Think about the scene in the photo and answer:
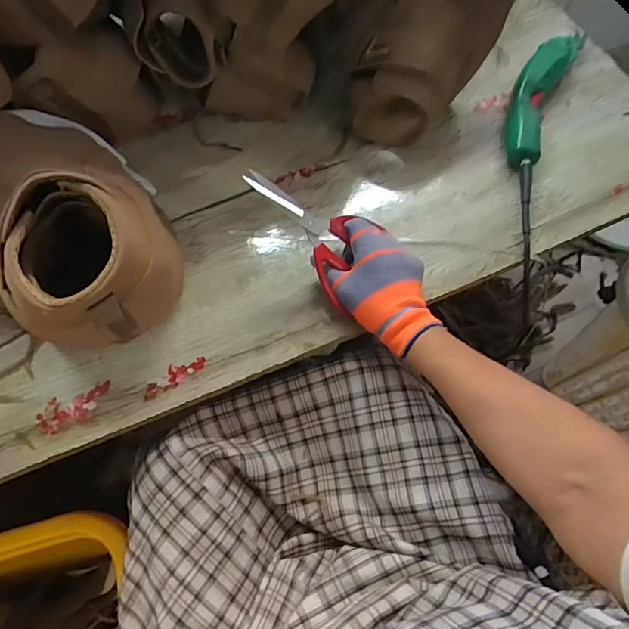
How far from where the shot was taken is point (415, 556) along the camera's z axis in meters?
0.428

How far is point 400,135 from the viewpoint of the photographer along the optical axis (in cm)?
59.9

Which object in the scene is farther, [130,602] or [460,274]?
[460,274]

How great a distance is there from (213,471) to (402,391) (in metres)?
0.209

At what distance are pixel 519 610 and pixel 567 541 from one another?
0.318ft

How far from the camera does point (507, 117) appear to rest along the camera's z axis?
1.985ft

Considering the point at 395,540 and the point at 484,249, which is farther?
the point at 484,249

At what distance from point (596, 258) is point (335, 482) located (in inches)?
37.63

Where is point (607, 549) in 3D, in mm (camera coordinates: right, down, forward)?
(194, 156, 308)

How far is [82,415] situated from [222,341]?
5.96 inches

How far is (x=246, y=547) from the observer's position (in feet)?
1.472

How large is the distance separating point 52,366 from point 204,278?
0.177m

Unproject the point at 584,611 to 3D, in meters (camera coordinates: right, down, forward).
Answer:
(0.141, 0.155, 0.243)

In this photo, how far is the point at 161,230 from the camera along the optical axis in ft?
1.429

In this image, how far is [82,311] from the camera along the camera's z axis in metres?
0.328

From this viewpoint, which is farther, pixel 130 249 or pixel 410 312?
pixel 410 312

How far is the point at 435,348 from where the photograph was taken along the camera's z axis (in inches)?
16.54

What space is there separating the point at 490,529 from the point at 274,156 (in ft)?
1.579

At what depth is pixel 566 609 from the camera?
0.250 metres

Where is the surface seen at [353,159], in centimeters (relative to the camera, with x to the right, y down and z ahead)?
(4.9, -19.6, 58.8)

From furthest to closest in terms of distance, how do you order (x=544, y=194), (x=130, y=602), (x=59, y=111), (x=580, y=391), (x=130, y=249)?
(x=580, y=391), (x=544, y=194), (x=59, y=111), (x=130, y=602), (x=130, y=249)

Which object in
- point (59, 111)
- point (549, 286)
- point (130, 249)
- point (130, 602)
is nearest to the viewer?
point (130, 249)

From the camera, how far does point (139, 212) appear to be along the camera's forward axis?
1.315ft
